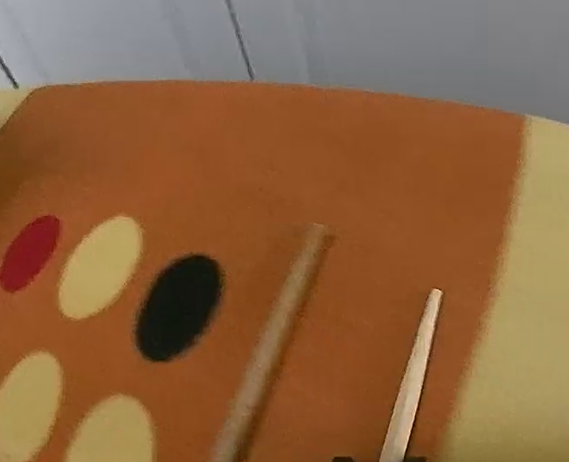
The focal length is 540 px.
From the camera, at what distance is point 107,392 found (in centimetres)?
15.2

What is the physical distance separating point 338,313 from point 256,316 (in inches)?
0.96

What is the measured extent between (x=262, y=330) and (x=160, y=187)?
0.079m

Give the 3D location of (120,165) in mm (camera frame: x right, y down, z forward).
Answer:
(-68, -29, 217)

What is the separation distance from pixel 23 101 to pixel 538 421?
0.995ft

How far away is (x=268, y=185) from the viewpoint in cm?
18.7

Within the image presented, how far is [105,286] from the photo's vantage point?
0.178 m

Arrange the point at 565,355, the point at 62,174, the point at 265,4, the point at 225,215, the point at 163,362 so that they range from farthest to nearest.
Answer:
the point at 265,4 > the point at 62,174 > the point at 225,215 > the point at 163,362 > the point at 565,355

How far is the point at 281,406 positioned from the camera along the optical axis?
0.446ft

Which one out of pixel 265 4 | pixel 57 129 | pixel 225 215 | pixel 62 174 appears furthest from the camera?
pixel 265 4

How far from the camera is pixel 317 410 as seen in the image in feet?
0.436

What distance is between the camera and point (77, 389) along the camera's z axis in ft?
0.512

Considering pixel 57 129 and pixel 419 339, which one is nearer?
pixel 419 339

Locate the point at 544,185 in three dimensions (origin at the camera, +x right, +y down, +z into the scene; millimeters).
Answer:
(83, -17, 160)

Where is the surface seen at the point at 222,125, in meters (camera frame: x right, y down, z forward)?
(-0.025, -0.043, 0.215)

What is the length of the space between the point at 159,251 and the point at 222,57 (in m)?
0.481

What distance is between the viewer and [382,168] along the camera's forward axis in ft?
0.589

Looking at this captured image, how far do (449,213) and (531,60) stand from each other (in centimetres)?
36.0

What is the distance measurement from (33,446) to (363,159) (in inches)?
5.68

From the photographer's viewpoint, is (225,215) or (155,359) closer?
(155,359)

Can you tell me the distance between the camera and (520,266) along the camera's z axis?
0.473 ft

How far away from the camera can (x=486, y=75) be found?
477 millimetres

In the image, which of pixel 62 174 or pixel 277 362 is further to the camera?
pixel 62 174
